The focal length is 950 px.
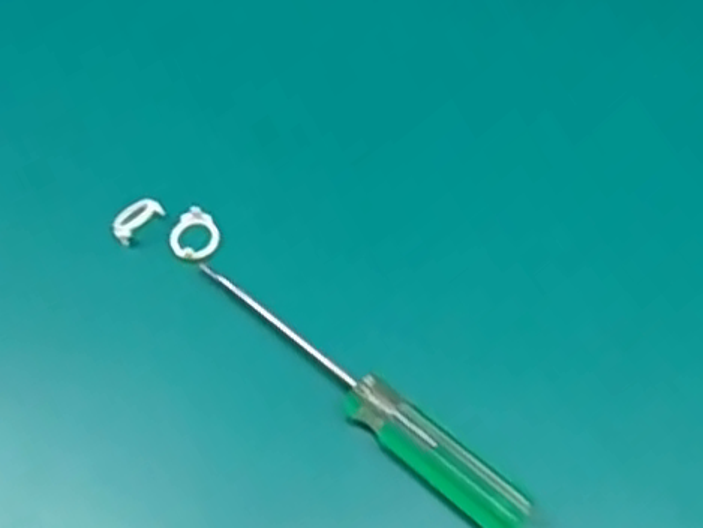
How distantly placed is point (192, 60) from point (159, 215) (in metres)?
0.17

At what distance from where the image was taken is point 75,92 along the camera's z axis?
42.8 cm

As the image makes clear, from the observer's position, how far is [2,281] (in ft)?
1.34

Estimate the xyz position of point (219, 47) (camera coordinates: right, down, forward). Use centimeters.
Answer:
(-6.0, -9.8, 43.3)

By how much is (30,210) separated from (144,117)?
0.07 meters

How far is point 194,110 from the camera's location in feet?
1.46

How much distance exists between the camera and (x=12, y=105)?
16.18 inches

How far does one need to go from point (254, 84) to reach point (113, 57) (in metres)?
0.06

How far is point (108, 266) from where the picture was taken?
1.441 feet

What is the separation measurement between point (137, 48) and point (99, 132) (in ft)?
0.14

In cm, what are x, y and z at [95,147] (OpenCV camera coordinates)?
(-11.6, -5.3, 43.5)

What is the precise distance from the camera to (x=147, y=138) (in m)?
0.44

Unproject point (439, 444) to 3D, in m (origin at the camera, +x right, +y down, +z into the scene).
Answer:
(0.023, 0.047, 0.248)

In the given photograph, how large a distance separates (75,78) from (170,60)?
4.3 cm

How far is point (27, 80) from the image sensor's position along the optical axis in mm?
415

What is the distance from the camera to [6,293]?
0.41 m

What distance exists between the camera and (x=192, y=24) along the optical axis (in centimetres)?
43.0

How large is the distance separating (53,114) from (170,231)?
159 millimetres

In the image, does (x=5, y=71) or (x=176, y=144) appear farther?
(x=176, y=144)
